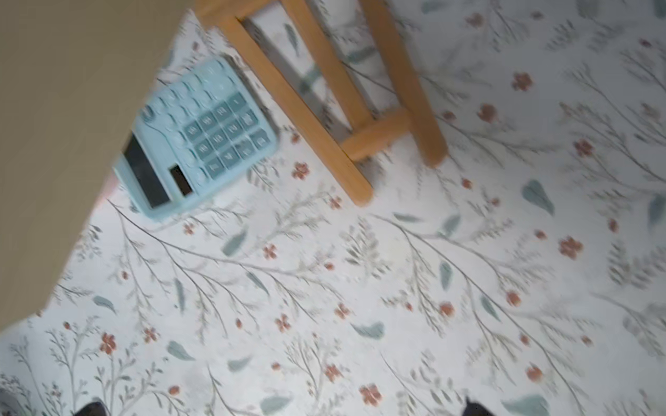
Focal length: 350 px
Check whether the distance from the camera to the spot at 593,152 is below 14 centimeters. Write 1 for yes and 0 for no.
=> 0
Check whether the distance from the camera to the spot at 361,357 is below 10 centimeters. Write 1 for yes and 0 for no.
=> 0
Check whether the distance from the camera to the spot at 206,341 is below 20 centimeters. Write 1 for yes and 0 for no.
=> 0
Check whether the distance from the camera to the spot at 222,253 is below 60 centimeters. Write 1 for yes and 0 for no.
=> 1
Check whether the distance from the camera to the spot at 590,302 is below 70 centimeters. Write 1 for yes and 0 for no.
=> 1
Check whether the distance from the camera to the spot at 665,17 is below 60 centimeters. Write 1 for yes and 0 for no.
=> 1
